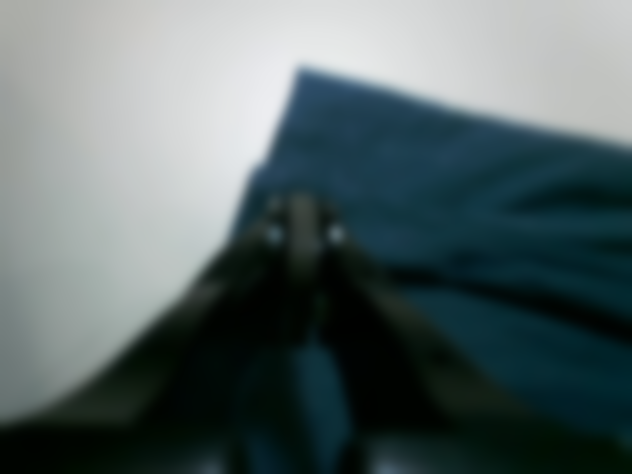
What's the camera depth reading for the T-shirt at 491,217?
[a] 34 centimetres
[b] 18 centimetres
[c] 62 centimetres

b

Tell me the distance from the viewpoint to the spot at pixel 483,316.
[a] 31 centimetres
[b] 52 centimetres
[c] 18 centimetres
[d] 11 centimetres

c

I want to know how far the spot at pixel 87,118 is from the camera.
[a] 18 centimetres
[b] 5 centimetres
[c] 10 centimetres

a

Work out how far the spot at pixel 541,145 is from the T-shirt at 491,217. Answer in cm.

5 centimetres

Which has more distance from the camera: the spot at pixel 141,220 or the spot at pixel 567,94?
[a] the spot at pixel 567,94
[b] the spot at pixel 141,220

a

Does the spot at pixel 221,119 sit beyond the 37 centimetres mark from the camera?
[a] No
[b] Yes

a

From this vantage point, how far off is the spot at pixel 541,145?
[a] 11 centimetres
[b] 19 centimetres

b

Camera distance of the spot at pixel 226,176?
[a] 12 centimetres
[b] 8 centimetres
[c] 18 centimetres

c

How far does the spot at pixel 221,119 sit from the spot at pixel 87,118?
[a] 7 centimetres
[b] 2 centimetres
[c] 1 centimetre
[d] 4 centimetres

a

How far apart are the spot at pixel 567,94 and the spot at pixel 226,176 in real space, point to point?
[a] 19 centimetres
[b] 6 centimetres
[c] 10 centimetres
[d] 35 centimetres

a

